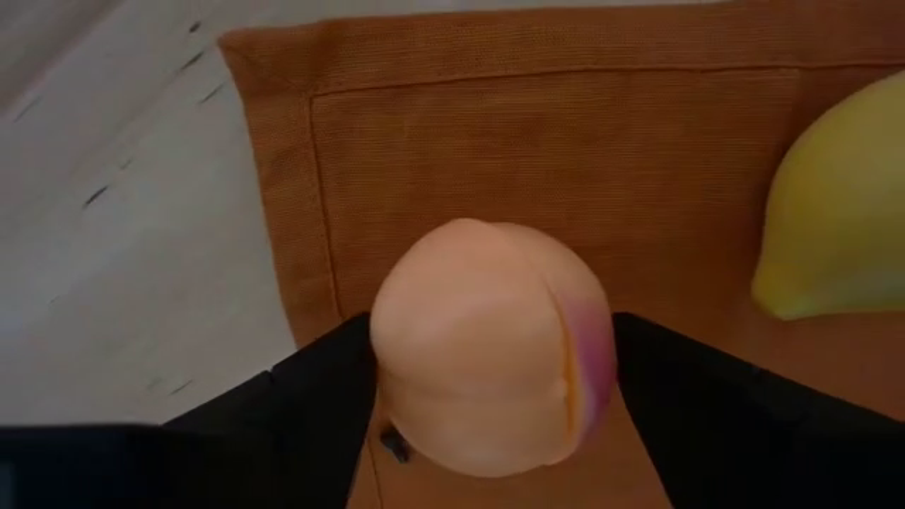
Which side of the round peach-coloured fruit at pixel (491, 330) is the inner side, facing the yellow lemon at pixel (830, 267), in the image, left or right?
right
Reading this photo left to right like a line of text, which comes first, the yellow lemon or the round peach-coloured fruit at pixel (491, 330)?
the round peach-coloured fruit
